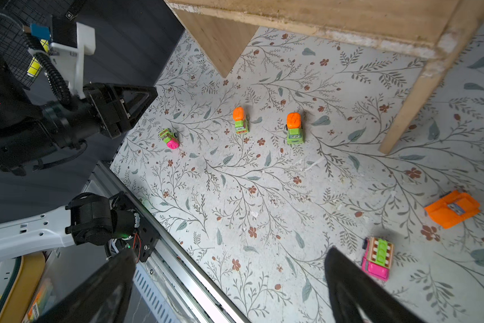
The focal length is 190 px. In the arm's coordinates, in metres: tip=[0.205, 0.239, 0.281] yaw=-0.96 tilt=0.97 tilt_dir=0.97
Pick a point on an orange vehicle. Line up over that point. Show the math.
Orange vehicle: pixel (456, 207)
Going straight down, the gripper lands at: (304, 244)
Error right in the picture ≈ 0.184 m
Error up in the picture ≈ 0.038 m
Picture right, in the arm's axes = (cos(yaw), sin(yaw)) = (cos(-0.96), sin(-0.96)) = (0.574, -0.819)
Picture up, in the arm's axes = (-sin(yaw), cos(yaw)) = (0.819, 0.574)
Move = error right · picture right + error up · picture up = 0.184 · (0.574, -0.819) + 0.038 · (0.819, 0.574) = (0.137, -0.129) m
New position = tip + move = (0.205, 0.239) + (0.137, -0.129) = (0.342, 0.110) m
Length of the move = √(0.137² + (-0.129)²) = 0.188 m
Lined up already (within 0.02 m)? 0.188 ≥ 0.02, so no
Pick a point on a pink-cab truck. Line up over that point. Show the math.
Pink-cab truck: pixel (377, 261)
Going straight down, the gripper lands at: (304, 244)
Error right in the picture ≈ 0.091 m
Error up in the picture ≈ -0.018 m
Picture right, in the arm's axes = (cos(yaw), sin(yaw)) = (cos(-0.96), sin(-0.96)) = (0.574, -0.819)
Picture up, in the arm's axes = (-sin(yaw), cos(yaw)) = (0.819, 0.574)
Move = error right · picture right + error up · picture up = 0.091 · (0.574, -0.819) + (-0.018) · (0.819, 0.574) = (0.037, -0.085) m
New position = tip + move = (0.205, 0.239) + (0.037, -0.085) = (0.242, 0.154) m
Length of the move = √(0.037² + (-0.085)²) = 0.093 m
Lined up already (within 0.02 m)? 0.093 ≥ 0.02, so no
